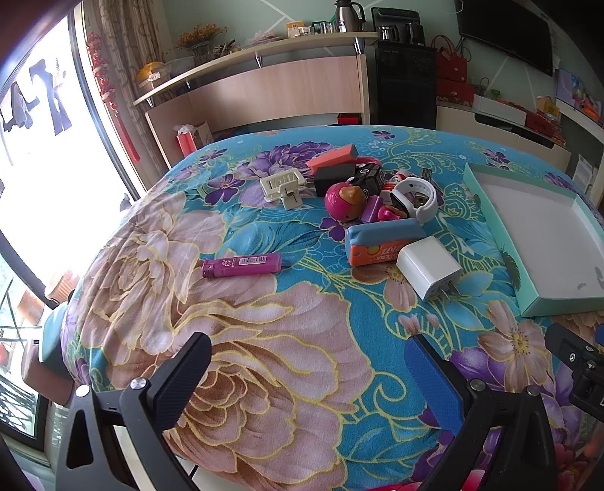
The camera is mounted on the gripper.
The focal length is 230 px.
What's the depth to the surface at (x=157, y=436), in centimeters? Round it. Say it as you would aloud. four centimetres
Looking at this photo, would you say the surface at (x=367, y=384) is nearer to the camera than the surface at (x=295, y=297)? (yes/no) yes
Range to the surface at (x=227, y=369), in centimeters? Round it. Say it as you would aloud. sixteen centimetres
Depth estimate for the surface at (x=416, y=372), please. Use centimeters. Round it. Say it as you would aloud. nine centimetres
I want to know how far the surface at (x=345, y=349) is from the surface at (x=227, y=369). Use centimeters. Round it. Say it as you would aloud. nine centimetres
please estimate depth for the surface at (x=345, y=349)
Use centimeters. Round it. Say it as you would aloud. fifteen centimetres
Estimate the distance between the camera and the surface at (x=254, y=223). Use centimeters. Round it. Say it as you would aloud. twenty-six centimetres
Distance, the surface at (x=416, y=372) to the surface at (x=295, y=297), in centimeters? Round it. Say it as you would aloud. eleven centimetres
